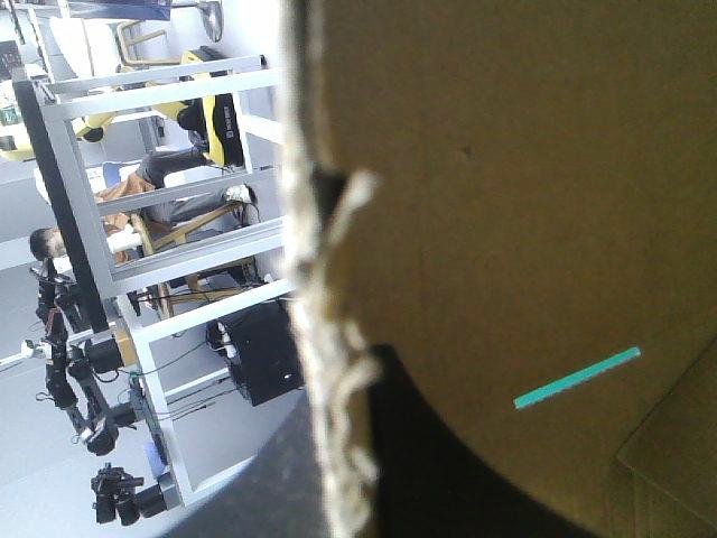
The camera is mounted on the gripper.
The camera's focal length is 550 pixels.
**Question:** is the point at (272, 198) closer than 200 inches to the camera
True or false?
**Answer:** True

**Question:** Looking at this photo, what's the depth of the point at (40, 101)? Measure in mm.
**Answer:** 1310

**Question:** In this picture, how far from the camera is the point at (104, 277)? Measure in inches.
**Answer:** 57.9

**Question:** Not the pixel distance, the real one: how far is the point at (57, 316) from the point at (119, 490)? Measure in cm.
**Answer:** 59.0

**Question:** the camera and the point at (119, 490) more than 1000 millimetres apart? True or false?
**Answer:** True

